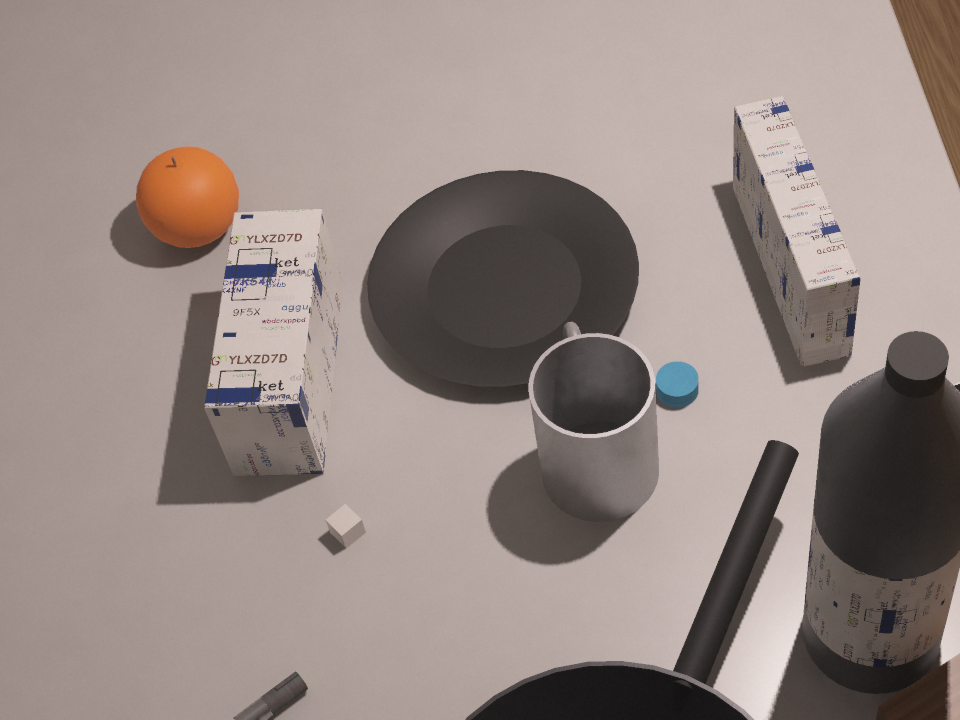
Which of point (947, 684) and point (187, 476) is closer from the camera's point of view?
point (947, 684)

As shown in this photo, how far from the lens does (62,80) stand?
1491 millimetres

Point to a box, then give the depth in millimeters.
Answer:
[794,232], 1190 millimeters

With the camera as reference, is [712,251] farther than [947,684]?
Yes

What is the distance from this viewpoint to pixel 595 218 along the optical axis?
4.327 feet

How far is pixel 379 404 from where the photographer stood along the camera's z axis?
4.132ft

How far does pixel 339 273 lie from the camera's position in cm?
131.4

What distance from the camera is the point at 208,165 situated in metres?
1.32

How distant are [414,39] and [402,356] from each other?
34.6 cm

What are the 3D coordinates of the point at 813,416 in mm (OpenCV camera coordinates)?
(235, 40, 1213)

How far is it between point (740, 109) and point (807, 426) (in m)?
0.24

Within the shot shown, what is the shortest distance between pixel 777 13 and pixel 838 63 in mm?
76

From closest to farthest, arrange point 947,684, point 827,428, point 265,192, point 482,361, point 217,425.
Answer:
1. point 827,428
2. point 947,684
3. point 217,425
4. point 482,361
5. point 265,192

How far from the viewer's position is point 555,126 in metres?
1.40

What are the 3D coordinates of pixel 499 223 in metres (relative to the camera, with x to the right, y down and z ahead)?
(0.015, -0.106, 1.339)

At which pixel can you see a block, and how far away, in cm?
(345,526), 118.2 cm

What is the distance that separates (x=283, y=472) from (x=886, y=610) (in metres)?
0.45

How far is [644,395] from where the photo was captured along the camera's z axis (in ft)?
3.81

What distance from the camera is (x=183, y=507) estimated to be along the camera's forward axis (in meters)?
1.23
